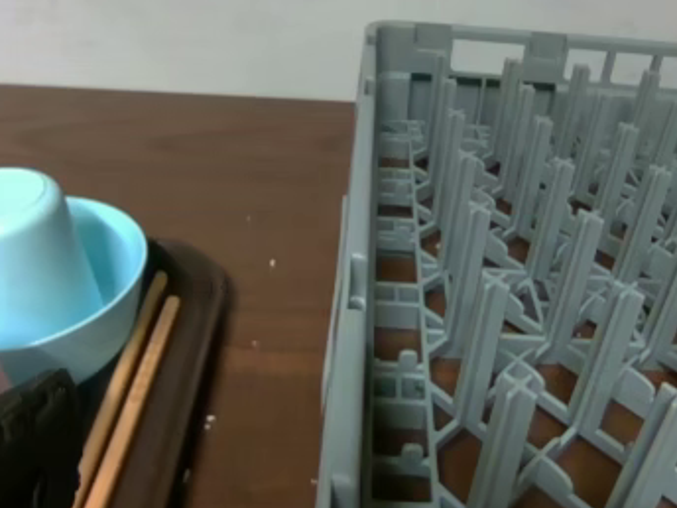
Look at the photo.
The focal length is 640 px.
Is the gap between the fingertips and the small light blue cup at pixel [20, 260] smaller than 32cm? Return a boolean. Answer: true
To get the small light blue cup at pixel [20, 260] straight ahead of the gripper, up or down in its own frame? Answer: down
